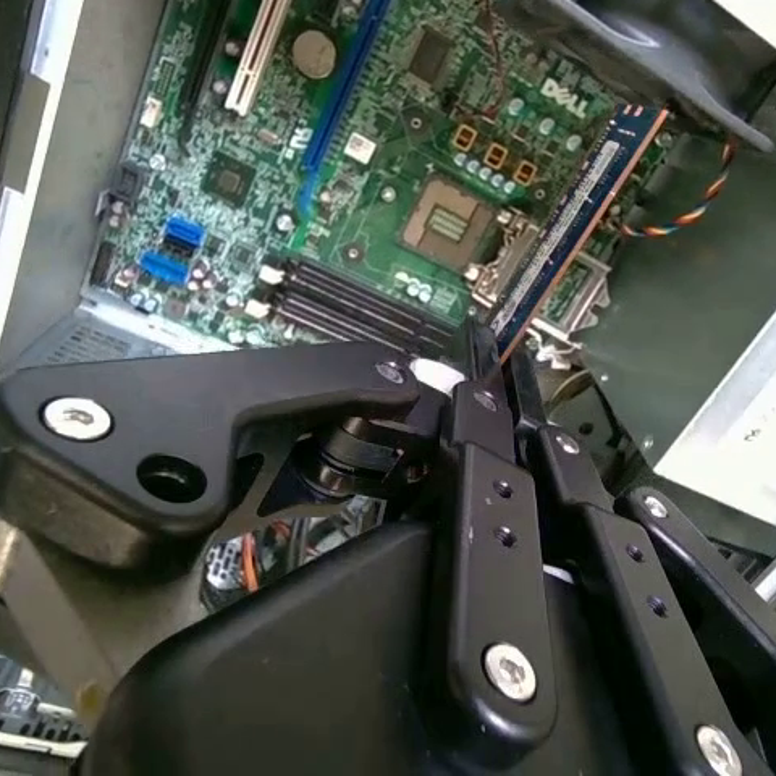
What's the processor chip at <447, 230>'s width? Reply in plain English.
Around 42 millimetres, I'd say.
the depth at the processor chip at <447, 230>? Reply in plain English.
Estimated at 348 millimetres.
